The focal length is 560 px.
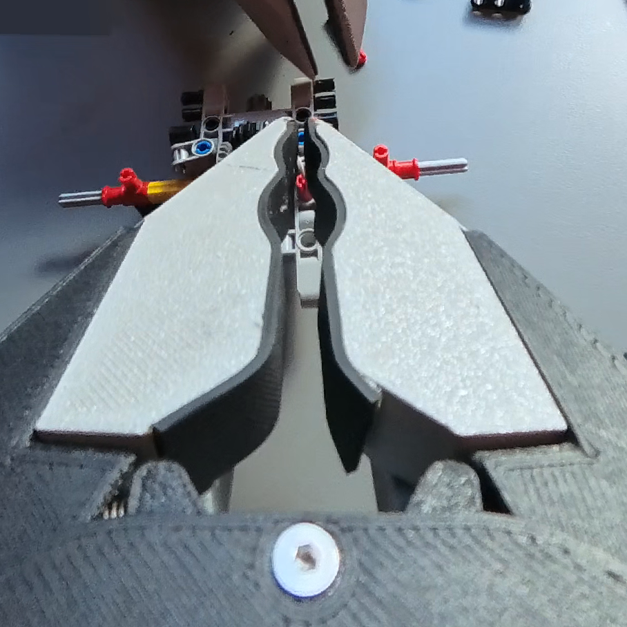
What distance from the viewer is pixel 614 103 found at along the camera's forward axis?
0.185 metres

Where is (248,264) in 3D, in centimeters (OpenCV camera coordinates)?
(-1.0, -0.9, 8.9)

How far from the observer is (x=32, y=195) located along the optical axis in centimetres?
20.6

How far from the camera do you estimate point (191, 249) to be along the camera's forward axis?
9.1 centimetres

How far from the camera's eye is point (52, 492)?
0.064 metres

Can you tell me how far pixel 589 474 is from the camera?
67 millimetres

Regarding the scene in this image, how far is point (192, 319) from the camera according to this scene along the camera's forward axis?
3.18 inches

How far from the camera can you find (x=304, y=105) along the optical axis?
181 millimetres

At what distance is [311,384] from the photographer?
6.80 inches

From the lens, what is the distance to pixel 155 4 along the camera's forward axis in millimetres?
230
